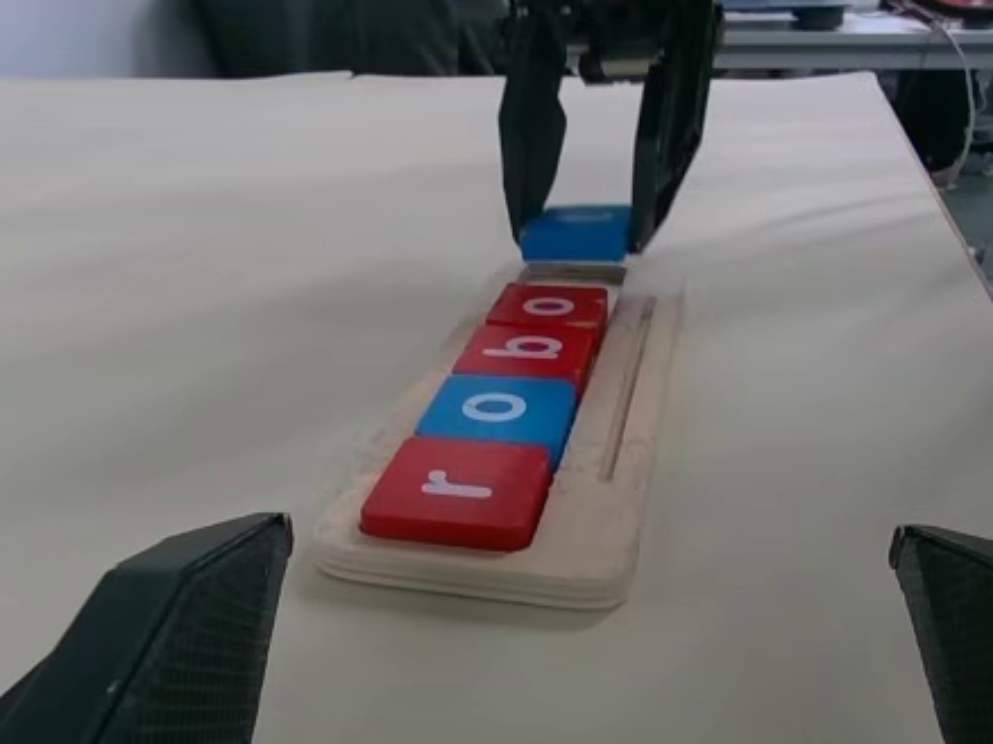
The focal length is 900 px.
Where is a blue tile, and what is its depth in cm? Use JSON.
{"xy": [472, 409], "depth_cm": 18.7}
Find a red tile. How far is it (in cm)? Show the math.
Position in the image: (447, 491)
Opposite edges: (377, 485), (542, 501)
Size in pixels = sqrt((542 - 377)**2 + (501 - 485)**2) = 166 px
Physical size ~ 3.1 cm
Distance from the camera = focal length * physical size / size in pixels = 900 * 3.1 / 166 = 16.8 cm
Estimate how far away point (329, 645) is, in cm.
14.4
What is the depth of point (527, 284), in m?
0.248
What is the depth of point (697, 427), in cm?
20.2
